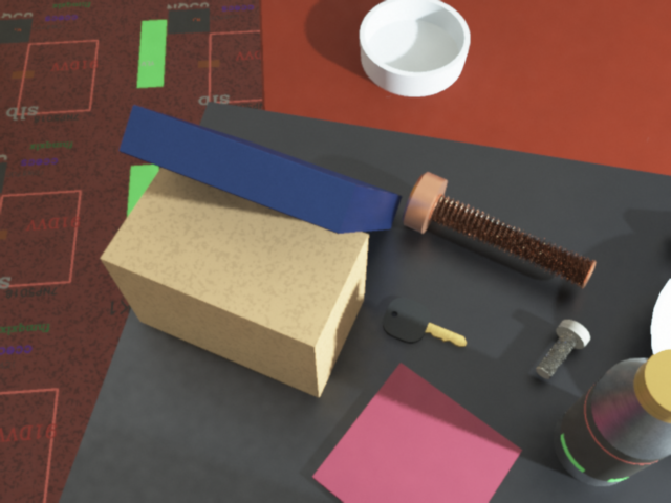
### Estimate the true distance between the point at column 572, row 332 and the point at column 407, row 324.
Roughly 99 millimeters.

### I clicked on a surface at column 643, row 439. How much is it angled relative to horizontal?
Roughly 66 deg.

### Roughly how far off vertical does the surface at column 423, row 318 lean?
Roughly 90 deg.

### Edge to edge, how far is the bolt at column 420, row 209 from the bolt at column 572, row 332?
Roughly 23 millimeters.

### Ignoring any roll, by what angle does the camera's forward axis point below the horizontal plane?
Roughly 62 deg.

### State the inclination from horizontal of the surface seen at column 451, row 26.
Roughly 86 deg.

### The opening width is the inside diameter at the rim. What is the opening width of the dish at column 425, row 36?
Roughly 75 millimeters.

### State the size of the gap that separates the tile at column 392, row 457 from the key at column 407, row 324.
Roughly 15 millimeters.

